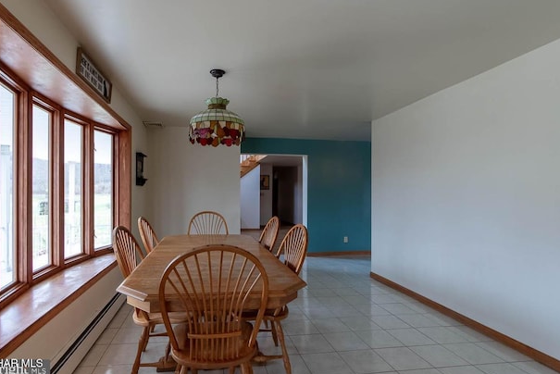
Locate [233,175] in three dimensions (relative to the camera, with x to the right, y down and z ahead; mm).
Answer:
(-746, -188, 5332)

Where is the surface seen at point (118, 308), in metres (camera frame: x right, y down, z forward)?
(-1.62, 1.22, 3.35)

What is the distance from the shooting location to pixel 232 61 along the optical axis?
253 centimetres

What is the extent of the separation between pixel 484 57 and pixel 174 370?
3161mm

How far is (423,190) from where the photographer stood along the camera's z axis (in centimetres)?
360

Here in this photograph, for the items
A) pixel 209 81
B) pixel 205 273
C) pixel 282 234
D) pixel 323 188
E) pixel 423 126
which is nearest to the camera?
pixel 205 273

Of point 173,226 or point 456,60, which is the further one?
point 173,226

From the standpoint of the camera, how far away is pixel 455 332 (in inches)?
112

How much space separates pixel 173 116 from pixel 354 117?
2425mm

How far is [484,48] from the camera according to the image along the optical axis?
91.5 inches

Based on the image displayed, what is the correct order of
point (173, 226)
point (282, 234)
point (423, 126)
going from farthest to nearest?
point (282, 234)
point (173, 226)
point (423, 126)

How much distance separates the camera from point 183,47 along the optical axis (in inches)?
90.4

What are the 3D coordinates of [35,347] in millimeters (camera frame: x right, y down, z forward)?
(-1255, 824, 1718)

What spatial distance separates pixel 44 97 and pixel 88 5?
1066mm

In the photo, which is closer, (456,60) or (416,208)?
(456,60)

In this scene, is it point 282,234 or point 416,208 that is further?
point 282,234

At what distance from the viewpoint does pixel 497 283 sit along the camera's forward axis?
2678 mm

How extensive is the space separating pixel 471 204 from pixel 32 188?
3.52 meters

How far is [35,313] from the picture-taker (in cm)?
184

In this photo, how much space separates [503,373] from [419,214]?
1725mm

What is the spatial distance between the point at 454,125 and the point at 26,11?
3.30 metres

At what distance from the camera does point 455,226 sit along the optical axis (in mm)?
3128

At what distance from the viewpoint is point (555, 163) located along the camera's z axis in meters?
2.25
